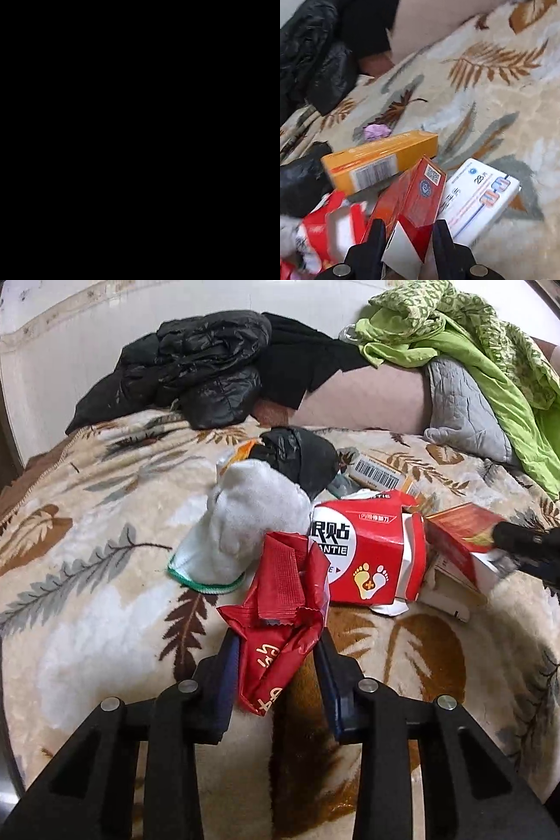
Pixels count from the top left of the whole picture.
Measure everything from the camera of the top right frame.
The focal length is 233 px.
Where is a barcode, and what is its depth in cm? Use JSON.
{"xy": [381, 162], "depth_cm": 19.8}
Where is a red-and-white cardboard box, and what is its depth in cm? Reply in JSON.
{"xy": [415, 207], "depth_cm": 13.0}
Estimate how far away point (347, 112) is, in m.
0.490
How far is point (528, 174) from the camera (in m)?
0.159
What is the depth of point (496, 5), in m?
0.440
